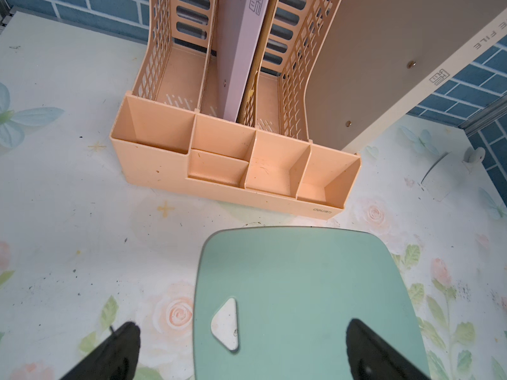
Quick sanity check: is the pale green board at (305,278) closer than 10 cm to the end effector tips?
No
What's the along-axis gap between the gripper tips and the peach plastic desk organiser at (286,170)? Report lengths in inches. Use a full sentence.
The forward distance from the fingertips along the tool axis to the peach plastic desk organiser at (286,170) is 11 in.
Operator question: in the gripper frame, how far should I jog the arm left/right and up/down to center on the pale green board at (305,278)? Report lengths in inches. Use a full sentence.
In the gripper's own frame, pointing the fingers straight at the pale green board at (305,278) calls for a shift of 4 in to the right and 6 in down.
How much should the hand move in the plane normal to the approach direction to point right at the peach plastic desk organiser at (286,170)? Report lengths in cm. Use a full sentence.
The sideways and vertical offset from the gripper's axis to the peach plastic desk organiser at (286,170) is 7 cm to the right and 3 cm down.
